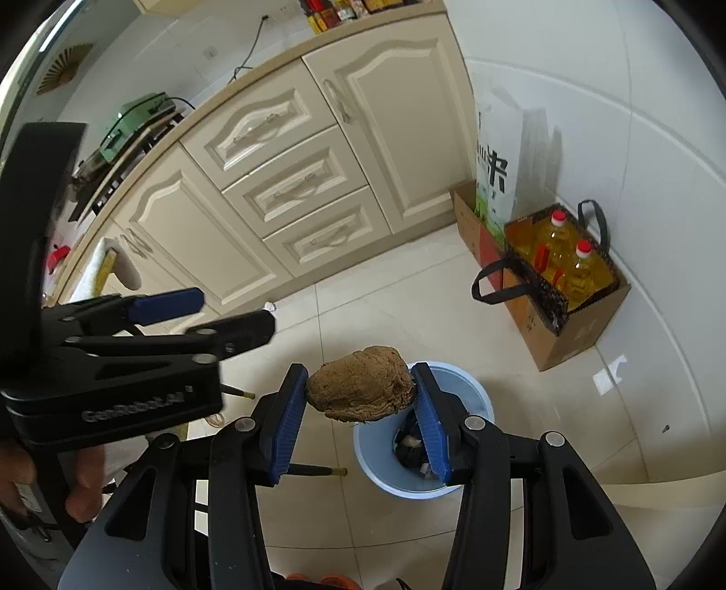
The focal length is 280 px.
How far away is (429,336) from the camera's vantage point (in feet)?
2.626

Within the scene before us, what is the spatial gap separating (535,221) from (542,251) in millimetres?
71

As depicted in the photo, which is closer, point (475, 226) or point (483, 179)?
point (483, 179)

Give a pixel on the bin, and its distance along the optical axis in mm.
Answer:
[472,395], 442 mm

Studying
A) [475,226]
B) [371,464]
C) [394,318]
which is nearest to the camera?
[371,464]

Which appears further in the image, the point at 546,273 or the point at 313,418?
the point at 313,418

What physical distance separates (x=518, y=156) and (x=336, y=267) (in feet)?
2.546

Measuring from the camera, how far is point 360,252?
103.1 centimetres

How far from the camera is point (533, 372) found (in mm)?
605

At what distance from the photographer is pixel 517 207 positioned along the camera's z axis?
524 mm

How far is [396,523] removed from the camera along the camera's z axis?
1.693 ft

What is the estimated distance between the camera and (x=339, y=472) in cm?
64.1

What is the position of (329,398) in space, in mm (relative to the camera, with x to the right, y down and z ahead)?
(-11, 41, 109)

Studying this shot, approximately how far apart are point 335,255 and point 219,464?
3.240 feet

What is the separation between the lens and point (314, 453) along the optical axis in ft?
2.360

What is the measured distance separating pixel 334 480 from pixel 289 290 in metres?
0.746

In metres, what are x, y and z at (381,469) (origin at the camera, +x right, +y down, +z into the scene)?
(0.049, 0.321, 0.452)

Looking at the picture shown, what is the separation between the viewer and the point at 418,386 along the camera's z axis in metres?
0.107
